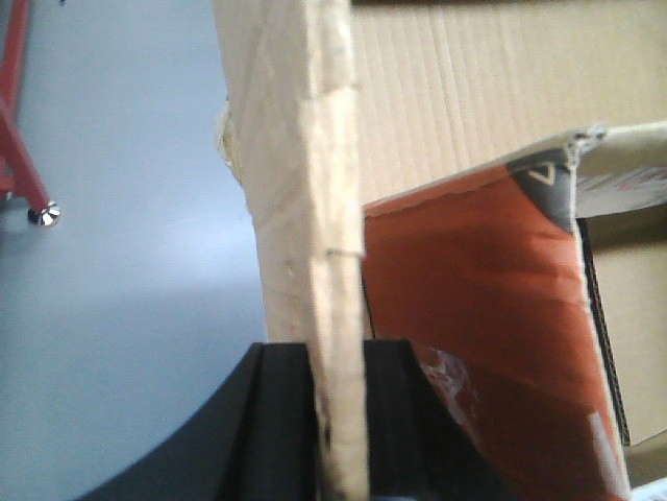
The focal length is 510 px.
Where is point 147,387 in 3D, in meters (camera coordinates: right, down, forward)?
(-0.346, 0.319, 1.036)

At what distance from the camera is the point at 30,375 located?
1.027 meters

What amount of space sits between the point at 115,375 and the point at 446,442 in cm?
108.0

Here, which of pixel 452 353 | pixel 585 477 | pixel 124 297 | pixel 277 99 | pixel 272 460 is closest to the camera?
pixel 272 460

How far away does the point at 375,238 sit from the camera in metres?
0.255

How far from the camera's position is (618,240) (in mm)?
307

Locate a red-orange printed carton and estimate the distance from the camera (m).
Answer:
(469, 314), 0.190 m

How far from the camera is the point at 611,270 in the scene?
30.3 centimetres

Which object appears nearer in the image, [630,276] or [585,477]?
[585,477]

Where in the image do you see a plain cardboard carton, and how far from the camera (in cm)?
(293,157), 10.6 cm

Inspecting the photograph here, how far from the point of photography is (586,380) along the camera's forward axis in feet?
0.472

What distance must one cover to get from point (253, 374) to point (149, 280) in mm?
1027

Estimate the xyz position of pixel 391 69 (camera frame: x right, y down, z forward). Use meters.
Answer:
(0.039, -0.089, 0.288)

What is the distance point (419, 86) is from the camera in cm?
29.2

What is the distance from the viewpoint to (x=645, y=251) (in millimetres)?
308

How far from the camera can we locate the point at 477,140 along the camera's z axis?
0.299 m

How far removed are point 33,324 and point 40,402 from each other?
0.154 metres

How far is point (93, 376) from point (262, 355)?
1.059m

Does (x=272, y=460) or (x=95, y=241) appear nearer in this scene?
(x=272, y=460)
